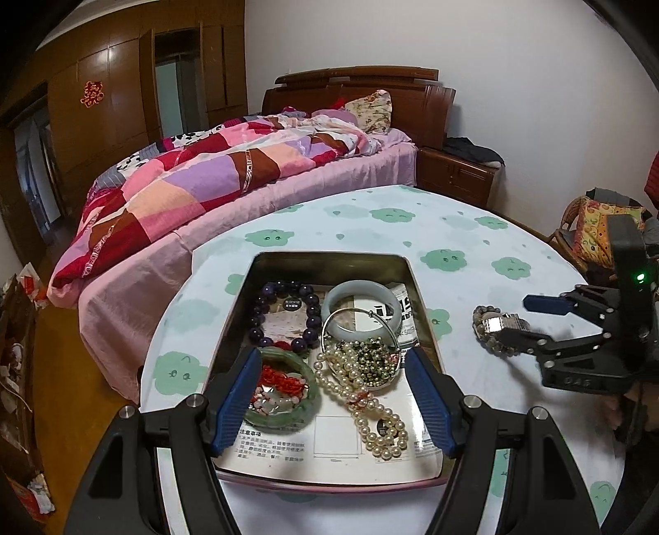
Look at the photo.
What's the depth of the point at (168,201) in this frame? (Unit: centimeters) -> 63.3 cm
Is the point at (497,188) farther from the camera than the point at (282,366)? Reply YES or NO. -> YES
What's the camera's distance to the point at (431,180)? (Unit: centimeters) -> 146.9 cm
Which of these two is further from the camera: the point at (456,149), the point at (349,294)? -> the point at (456,149)
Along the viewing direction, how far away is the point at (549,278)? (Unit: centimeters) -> 26.5 cm
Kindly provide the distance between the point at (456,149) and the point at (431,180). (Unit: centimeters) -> 28.7 cm
